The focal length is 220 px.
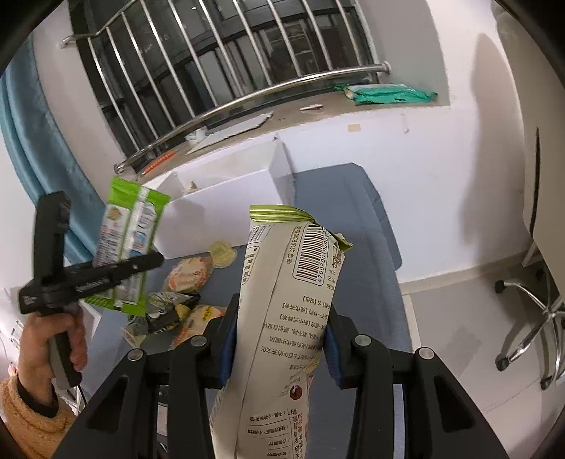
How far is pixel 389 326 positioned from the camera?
189mm

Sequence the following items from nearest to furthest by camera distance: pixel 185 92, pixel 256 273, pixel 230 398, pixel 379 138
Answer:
pixel 230 398 < pixel 256 273 < pixel 379 138 < pixel 185 92

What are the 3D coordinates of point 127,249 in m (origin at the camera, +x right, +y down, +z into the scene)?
(-0.157, 0.007, 0.187)

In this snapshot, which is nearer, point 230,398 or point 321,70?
point 230,398

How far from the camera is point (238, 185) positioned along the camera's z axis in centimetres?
28.4

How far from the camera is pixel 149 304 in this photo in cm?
24.3

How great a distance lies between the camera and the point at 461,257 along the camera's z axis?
0.640 meters

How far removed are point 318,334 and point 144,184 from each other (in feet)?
2.273

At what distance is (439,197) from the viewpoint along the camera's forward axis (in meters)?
0.493

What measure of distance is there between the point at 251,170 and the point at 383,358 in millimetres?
468

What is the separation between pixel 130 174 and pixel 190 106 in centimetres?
43.3

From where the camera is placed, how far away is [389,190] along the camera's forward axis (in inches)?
20.05

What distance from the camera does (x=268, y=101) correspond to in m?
0.830

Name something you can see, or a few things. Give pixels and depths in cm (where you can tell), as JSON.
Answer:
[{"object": "yellow sleeve", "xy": [28, 416]}, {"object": "grey-blue mat", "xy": [370, 247], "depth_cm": 27.1}, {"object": "cream bag", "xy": [283, 311], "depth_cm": 8.2}]

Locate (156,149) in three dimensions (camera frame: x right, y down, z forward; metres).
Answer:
(-0.684, -0.529, 1.000)

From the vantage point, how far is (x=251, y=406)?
6.6cm

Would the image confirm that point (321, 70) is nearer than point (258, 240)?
No

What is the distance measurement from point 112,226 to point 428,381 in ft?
0.871
